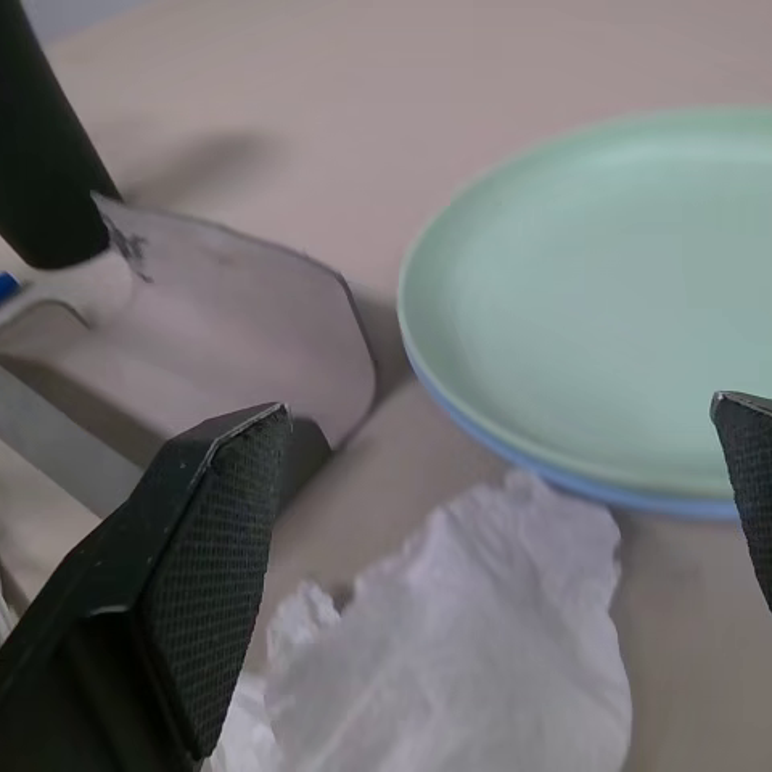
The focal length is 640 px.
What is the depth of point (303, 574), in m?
0.189
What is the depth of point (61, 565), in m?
0.061
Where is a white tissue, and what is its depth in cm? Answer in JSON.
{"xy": [470, 658], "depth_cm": 15.3}
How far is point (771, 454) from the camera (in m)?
0.085
